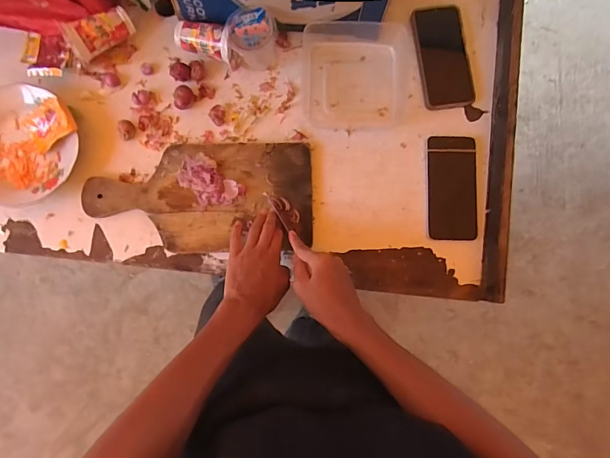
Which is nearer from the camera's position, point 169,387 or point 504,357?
point 169,387

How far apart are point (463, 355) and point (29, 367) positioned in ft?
4.851

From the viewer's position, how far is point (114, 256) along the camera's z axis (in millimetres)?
610

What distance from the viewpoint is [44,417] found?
4.417 ft

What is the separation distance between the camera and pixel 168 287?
1335 millimetres

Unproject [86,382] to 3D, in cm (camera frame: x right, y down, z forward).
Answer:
(-71.1, 50.0, 128.3)

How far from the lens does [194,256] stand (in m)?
0.604

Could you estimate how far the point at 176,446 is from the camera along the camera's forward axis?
0.338 m

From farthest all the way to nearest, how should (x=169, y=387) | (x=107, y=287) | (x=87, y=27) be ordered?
(x=107, y=287)
(x=87, y=27)
(x=169, y=387)

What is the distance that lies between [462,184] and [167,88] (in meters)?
0.495

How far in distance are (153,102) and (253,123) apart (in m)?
0.164

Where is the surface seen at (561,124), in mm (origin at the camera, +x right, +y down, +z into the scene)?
(921, -375, 1414)

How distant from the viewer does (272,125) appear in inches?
24.77

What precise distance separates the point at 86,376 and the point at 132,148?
100.3 centimetres

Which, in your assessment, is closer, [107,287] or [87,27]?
[87,27]

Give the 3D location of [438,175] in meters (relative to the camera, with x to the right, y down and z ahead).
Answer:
(0.208, -0.084, 0.615)

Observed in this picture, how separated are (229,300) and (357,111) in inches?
14.18

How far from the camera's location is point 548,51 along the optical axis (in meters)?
1.446

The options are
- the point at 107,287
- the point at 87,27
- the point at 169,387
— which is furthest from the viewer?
the point at 107,287

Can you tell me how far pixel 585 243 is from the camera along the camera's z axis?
140.7cm

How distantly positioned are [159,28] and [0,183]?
34.4 centimetres

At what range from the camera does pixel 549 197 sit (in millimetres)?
1403

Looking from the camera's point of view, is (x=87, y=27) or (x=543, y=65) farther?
(x=543, y=65)
